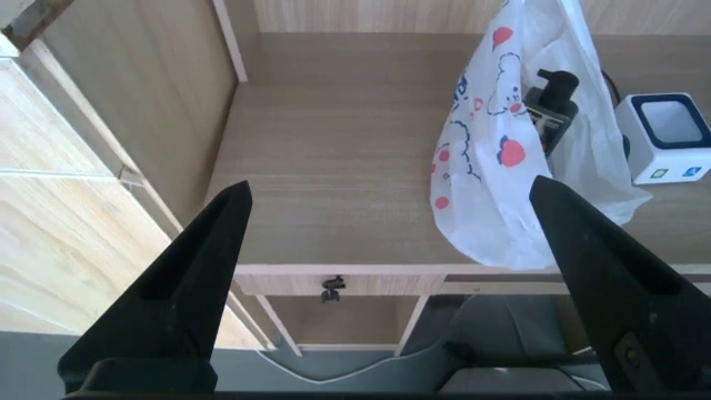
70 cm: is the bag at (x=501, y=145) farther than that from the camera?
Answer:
no
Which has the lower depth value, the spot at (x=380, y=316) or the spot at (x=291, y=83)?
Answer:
the spot at (x=291, y=83)
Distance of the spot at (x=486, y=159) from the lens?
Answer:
37.8 cm
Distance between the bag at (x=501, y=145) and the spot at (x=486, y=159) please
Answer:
2.2 cm
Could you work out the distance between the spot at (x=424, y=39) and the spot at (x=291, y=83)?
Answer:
27.1 cm
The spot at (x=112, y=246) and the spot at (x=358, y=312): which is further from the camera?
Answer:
the spot at (x=358, y=312)
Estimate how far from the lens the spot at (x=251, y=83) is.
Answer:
61.6 cm
